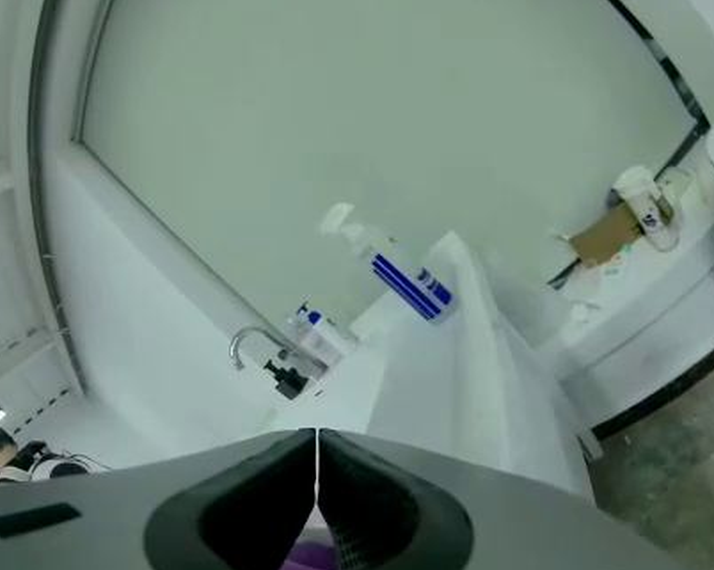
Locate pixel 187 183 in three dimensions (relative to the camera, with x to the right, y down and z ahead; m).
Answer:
(-0.659, -0.412, 0.907)

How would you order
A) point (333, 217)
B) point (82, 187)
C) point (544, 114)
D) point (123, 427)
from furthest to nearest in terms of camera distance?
point (123, 427) > point (82, 187) > point (544, 114) > point (333, 217)

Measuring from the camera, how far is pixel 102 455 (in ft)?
7.212

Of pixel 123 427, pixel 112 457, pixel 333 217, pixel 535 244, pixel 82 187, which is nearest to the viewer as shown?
pixel 333 217

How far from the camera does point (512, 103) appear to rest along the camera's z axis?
57.8cm

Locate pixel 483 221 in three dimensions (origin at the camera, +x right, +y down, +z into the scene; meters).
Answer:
(0.352, -0.177, 0.714)

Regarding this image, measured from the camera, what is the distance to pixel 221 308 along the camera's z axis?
970 mm

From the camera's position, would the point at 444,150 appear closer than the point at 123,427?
Yes

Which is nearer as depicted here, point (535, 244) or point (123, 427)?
point (535, 244)

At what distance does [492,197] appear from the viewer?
68.4 centimetres

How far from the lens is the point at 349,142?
720mm

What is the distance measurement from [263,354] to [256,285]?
275 mm

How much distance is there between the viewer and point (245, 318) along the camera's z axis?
3.317ft

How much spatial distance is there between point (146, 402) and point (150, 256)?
1.553 metres

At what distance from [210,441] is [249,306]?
3.899 feet

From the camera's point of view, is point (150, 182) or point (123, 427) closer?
point (150, 182)

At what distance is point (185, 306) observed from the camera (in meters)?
0.924

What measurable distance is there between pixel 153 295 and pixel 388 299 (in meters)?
1.010

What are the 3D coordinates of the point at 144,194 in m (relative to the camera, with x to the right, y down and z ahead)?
(-0.963, -0.435, 0.987)

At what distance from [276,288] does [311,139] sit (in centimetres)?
54.5

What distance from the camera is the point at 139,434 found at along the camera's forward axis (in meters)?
2.463

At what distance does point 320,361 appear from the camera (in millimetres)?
719

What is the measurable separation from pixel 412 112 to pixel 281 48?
0.439m
